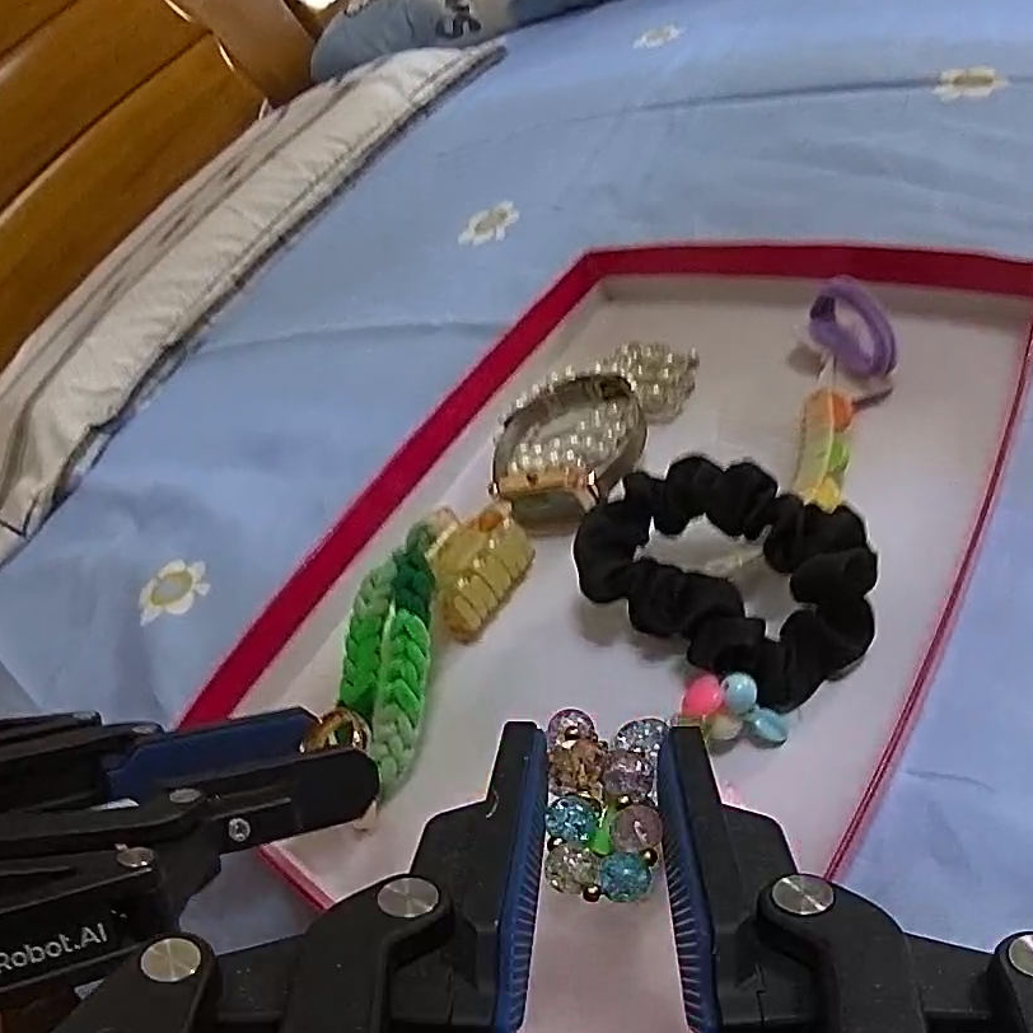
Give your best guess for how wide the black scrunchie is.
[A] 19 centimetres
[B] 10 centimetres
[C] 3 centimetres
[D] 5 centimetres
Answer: D
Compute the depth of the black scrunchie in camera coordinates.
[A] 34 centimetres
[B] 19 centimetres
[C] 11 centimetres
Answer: B
